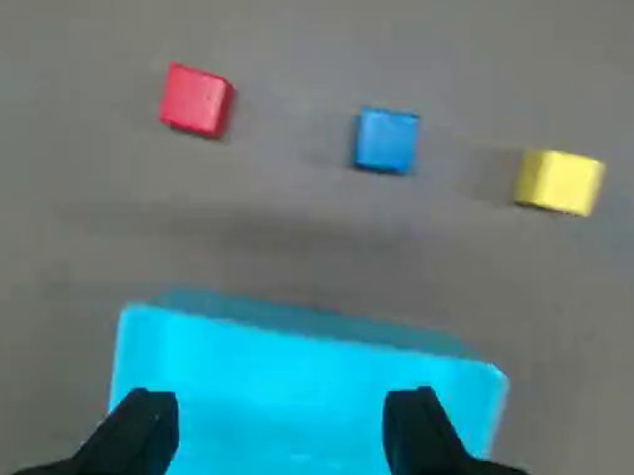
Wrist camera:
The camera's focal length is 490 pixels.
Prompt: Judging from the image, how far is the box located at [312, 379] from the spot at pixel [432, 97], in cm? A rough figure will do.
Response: approx. 31 cm

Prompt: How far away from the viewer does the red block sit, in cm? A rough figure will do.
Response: approx. 41 cm

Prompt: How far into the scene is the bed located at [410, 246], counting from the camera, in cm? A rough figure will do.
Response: can't see any bed

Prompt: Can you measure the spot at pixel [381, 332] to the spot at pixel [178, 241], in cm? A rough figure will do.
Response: approx. 22 cm

